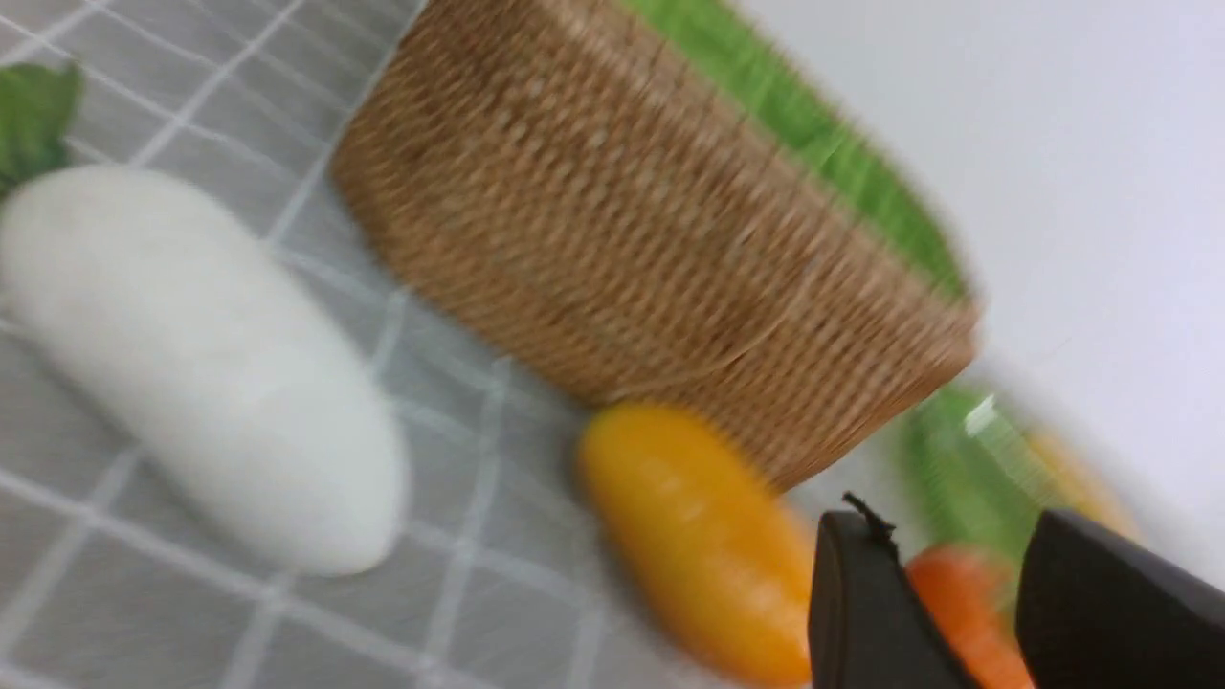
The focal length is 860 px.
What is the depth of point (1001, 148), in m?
0.75
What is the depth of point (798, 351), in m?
0.33
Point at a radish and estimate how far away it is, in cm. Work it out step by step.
Position in the image: (202, 365)
Endpoints: (33, 180), (397, 539)
Size in pixels = √((397 - 33)² + (539 - 180)²) = 511 px
Actual size ≈ 14.0 cm
Distance from the camera = focal length · actual size / size in pixels = 860 · 14.0 / 511 = 23.6 cm
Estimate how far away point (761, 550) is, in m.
0.29
